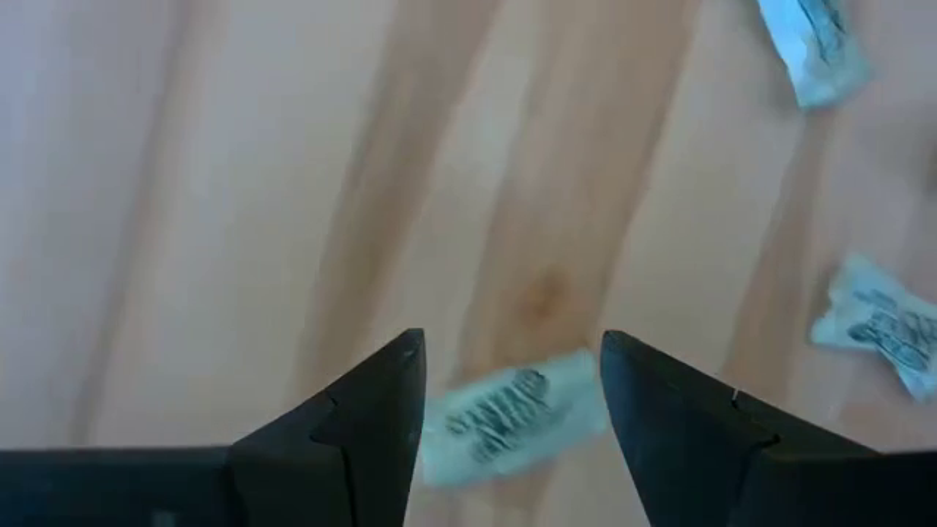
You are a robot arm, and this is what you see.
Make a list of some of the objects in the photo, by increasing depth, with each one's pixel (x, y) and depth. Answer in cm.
1. light green candy packet: [824, 62]; 14.0 cm
2. light green candy packet: [511, 420]; 14.5 cm
3. light green candy packet: [870, 309]; 15.1 cm

